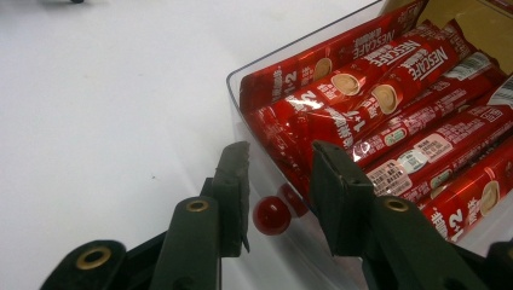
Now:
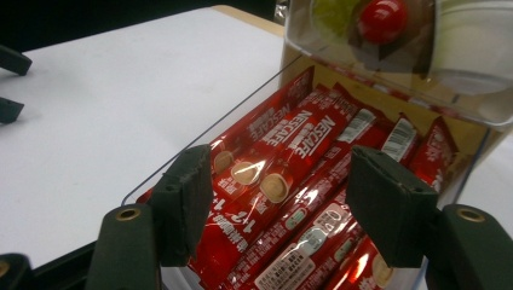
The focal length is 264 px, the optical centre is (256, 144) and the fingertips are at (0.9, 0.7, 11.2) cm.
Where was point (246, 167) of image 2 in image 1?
[347, 78]
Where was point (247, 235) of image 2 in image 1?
[354, 133]
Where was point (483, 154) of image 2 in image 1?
out of view
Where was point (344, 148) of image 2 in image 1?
[454, 83]
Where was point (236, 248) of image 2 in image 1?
[342, 143]
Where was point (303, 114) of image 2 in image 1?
[409, 43]
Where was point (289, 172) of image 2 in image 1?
[401, 88]
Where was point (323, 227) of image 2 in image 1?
[424, 152]
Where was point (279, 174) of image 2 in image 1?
[391, 86]
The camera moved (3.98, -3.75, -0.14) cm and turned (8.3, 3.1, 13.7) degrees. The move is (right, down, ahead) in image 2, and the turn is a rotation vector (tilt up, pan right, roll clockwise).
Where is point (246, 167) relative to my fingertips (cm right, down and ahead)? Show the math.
Match in image 1: (347, 78)
Lens distortion: small
Without the rotation = (347, 78) rotated by (-8.3, -3.1, -13.7) degrees = (316, 101)
Disparity in x = 316 − 246 = 70 px
Pixels from centre = 316 − 256 = 60 px
Depth = (focal length × move right − pixels from centre × move ahead) ÷ disparity = (264 × 3.98 − 60 × (-0.14)) ÷ 70 = (1050.72 − (-8.4)) ÷ 70 = 1059.12 ÷ 70 = 15.1 cm
Right of the camera = (x − centre x) × depth ÷ focal length = (246 − 256) × 15.1 ÷ 264 = -0.6 cm
Down from the camera = (y − centre y) × depth ÷ focal length = (167 − 144) × 15.1 ÷ 264 = 1.3 cm
Offset = (right, down, depth) − fingertips = (-0.6, 1.3, 15.1) − (0.9, 0.7, 11.2) = (-1.5, 0.6, 3.9) cm
Between the fingers? no
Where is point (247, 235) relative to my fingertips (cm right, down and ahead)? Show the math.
Match in image 1: (354, 133)
Lens distortion: small
Without the rotation = (354, 133) rotated by (-8.3, -3.1, -13.7) degrees = (337, 150)
Disparity in x = 337 − 247 = 90 px
Pixels from centre = 337 − 256 = 81 px
Depth = (focal length × move right − pixels from centre × move ahead) ÷ disparity = (264 × 3.98 − 81 × (-0.14)) ÷ 90 = (1050.72 − (-11.34)) ÷ 90 = 1062.06 ÷ 90 = 11.8 cm
Right of the camera = (x − centre x) × depth ÷ focal length = (247 − 256) × 11.8 ÷ 264 = -0.4 cm
Down from the camera = (y − centre y) × depth ÷ focal length = (235 − 144) × 11.8 ÷ 264 = 4.1 cm
Offset = (right, down, depth) − fingertips = (-0.4, 4.1, 11.8) − (0.9, 0.7, 11.2) = (-1.3, 3.4, 0.6) cm
Between the fingers? no
